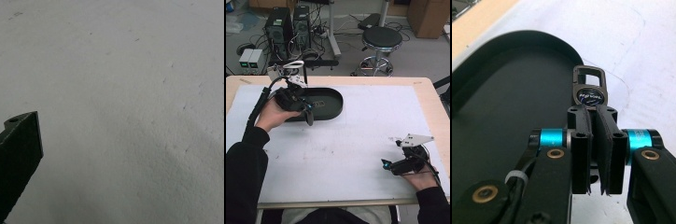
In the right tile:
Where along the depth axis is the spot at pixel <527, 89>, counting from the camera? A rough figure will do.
10 inches

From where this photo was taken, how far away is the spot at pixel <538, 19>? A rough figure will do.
13 inches

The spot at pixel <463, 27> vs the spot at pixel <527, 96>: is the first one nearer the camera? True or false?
false

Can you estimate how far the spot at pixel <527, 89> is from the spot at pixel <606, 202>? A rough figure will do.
6 inches

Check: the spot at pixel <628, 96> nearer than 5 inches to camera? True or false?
false

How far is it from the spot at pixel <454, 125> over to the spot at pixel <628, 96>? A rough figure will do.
9 inches

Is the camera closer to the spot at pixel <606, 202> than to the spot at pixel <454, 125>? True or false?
true

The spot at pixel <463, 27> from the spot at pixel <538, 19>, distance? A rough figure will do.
5 inches

